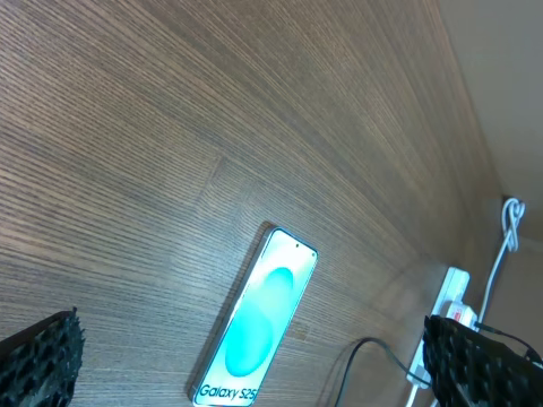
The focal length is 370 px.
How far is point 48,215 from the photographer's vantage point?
176mm

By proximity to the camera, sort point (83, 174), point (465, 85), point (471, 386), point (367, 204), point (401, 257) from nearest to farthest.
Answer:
point (471, 386)
point (83, 174)
point (367, 204)
point (401, 257)
point (465, 85)

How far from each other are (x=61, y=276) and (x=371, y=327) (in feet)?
1.25

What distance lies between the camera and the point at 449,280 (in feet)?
2.04

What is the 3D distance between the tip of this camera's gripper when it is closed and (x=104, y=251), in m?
0.14

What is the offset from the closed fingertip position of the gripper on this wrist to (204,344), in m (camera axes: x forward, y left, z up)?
(0.171, 0.046, -0.069)

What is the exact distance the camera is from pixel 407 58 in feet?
1.28

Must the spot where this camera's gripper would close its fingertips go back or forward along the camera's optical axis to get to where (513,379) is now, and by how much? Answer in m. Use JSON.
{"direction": "back", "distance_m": 0.027}

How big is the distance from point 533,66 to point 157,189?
0.47 meters

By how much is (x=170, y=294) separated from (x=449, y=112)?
44.0cm

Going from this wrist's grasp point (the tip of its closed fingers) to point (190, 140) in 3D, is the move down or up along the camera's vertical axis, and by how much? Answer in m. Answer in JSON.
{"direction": "up", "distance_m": 0.073}

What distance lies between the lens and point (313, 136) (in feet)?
1.01

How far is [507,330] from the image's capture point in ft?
2.85

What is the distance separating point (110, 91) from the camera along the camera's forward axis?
0.607ft

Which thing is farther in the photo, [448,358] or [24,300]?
[24,300]

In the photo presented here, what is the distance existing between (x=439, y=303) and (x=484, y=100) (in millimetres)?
328

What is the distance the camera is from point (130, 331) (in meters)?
0.22

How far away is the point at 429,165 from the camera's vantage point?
1.594 feet

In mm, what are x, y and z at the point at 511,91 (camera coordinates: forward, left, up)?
(496, -320, 150)

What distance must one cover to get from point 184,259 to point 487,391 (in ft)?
0.63

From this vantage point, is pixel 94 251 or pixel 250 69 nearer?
pixel 94 251

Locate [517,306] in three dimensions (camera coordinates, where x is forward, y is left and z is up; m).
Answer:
(0.876, -0.580, -0.244)

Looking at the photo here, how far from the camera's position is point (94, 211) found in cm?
19.1

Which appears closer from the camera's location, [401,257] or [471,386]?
[471,386]

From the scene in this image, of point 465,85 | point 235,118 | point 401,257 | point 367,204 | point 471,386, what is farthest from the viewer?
point 465,85

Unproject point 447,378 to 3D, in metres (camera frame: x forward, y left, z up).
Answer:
(0.091, -0.043, -0.043)

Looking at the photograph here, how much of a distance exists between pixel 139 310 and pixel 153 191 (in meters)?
0.07
